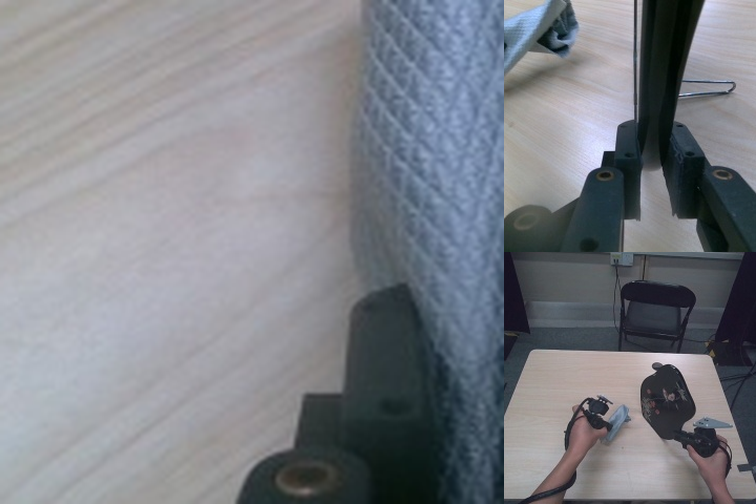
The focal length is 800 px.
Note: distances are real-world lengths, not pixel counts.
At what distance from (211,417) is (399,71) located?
77 millimetres

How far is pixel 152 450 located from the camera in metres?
0.14

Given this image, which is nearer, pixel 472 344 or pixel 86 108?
pixel 472 344

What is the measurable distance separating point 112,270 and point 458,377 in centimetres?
7.8

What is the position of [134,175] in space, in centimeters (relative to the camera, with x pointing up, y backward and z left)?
(1.4, -15.3, 2.1)

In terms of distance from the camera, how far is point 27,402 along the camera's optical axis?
0.474 feet

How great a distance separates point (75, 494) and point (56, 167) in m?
0.06

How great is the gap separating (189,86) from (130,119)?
0.01 m

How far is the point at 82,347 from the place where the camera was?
14.6cm

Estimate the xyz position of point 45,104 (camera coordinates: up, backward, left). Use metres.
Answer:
(0.027, -0.156, 0.037)

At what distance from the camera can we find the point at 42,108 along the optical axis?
0.512 ft

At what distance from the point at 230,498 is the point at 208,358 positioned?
2.5 centimetres

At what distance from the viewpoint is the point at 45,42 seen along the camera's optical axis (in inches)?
6.25

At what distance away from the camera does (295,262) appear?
14.9 cm

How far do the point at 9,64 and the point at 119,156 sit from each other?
0.03 meters

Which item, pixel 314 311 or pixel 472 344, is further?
pixel 314 311

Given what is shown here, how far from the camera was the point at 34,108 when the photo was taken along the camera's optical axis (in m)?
0.16

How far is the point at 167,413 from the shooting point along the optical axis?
0.472 ft

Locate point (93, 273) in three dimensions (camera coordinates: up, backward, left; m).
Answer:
(-0.004, -0.149, 0.027)

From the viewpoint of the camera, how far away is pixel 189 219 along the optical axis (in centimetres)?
15.1
